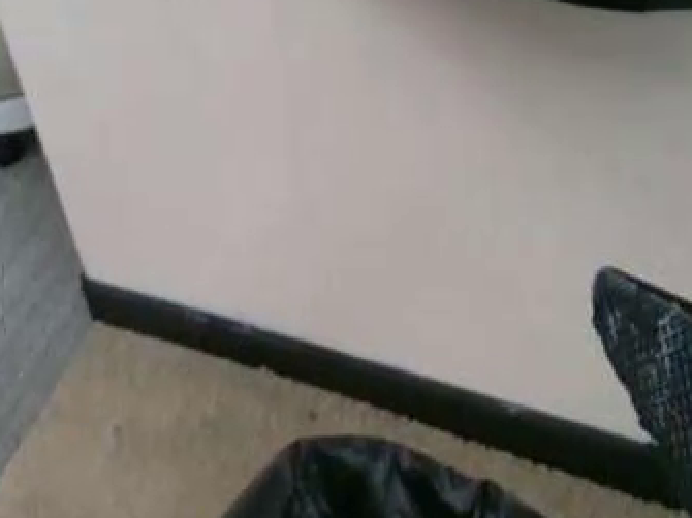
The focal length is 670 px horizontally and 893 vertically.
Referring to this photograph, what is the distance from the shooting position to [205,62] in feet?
1.986

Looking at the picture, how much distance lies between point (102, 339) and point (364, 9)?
0.547 meters

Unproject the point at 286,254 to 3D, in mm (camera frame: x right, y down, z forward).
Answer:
(-67, -3, 712)

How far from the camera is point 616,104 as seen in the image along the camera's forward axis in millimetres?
507

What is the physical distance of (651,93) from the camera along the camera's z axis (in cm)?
49.6

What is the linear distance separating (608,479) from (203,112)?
47.2cm

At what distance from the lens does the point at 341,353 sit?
76.3cm

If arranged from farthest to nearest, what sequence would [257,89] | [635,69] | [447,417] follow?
[447,417] → [257,89] → [635,69]

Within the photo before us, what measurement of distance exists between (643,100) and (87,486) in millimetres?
625

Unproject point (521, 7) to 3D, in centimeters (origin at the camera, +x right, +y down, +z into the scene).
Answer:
(11.6, -13.0, 49.3)

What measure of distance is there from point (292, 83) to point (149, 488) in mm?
389

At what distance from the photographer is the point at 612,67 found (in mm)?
496

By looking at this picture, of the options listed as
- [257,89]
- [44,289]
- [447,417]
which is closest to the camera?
[257,89]

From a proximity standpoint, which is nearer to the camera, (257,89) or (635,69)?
(635,69)

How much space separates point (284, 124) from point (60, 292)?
20.64 inches

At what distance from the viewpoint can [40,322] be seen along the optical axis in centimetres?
92.5

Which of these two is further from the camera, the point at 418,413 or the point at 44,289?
the point at 44,289

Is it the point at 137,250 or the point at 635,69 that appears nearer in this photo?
the point at 635,69

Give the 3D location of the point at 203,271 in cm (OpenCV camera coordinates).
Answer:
(-17.1, 1.1, 77.5)

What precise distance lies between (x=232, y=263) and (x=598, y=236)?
37.0 cm

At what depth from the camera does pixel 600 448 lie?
0.686 metres

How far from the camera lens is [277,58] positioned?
58.0cm

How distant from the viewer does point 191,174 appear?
69.4 cm
